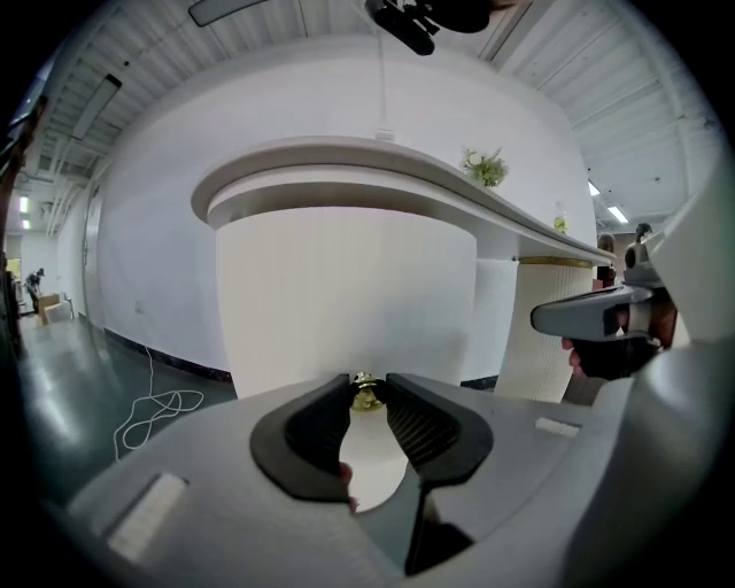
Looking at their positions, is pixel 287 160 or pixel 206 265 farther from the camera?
pixel 206 265

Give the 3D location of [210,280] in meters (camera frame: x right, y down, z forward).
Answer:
(-0.789, -0.069, 0.702)

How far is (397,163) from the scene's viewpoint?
0.117m

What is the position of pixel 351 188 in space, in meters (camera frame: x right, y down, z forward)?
(-0.012, -0.088, 0.131)

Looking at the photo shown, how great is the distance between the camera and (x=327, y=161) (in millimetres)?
111

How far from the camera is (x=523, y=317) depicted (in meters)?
0.482

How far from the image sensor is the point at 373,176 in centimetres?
12.3

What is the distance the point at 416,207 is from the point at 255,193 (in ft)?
0.510

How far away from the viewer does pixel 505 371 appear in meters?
0.547

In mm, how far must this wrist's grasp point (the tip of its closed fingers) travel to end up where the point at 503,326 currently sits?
1008

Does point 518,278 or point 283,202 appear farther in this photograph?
point 518,278

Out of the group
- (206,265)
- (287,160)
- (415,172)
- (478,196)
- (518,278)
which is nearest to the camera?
(287,160)

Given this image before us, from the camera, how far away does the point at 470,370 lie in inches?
32.32

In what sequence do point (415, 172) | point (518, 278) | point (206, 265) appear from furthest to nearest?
point (206, 265), point (518, 278), point (415, 172)

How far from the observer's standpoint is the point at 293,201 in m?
0.145

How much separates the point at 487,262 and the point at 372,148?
849 mm

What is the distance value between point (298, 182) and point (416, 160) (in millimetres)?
94

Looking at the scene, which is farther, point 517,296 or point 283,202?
point 517,296

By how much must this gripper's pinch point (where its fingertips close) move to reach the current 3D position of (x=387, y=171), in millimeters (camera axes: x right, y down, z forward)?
(9, -154, 14)

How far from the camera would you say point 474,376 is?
0.831m

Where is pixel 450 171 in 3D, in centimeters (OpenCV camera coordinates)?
(7.3, -10.7, 12.3)

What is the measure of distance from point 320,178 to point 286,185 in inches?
1.16

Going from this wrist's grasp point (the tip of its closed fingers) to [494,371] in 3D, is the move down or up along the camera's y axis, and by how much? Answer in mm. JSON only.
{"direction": "down", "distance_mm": 404}

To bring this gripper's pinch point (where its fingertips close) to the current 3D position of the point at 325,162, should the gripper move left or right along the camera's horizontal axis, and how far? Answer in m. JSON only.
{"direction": "left", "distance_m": 0.039}

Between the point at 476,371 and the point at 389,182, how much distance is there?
3.456 ft

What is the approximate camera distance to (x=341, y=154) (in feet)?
0.345
